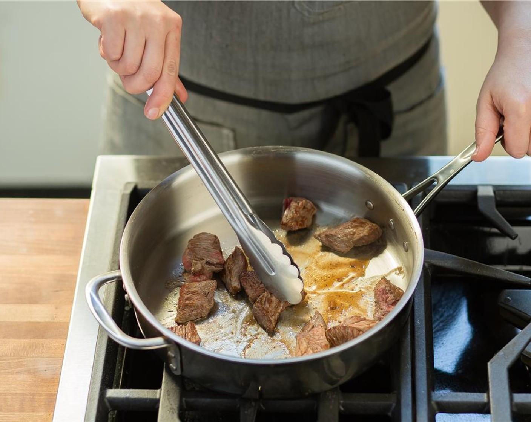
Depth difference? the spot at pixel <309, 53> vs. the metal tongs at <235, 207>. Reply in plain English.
The gap is 22.7 cm.
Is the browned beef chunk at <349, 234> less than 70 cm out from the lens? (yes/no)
no
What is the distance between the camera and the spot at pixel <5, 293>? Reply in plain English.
Depth: 94.9 cm.
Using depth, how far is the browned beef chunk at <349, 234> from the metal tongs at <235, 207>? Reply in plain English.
roughly 12.6 cm
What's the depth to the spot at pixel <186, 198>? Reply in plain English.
I'd estimate 97.4 cm.
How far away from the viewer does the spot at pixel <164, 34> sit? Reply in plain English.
That's 85.6 cm.
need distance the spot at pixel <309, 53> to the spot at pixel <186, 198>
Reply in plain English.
About 26.2 cm, straight-line.
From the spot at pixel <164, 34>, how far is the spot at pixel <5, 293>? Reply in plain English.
I get 31.0 cm.
